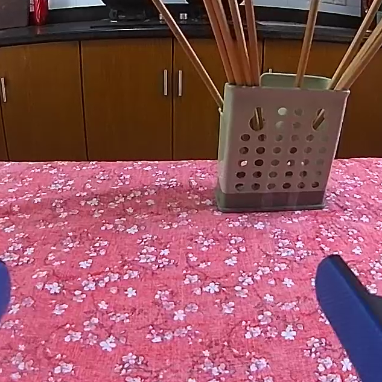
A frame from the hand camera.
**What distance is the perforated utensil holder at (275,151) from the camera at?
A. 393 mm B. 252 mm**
A.

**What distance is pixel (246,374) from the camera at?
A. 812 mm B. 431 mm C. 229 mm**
C.

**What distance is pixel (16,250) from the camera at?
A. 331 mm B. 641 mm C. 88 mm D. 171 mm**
A.

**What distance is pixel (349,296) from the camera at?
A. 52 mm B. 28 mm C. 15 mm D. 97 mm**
D.

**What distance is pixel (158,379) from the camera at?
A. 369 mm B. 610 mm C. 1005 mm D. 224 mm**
D.

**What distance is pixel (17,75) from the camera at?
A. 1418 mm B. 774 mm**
A.

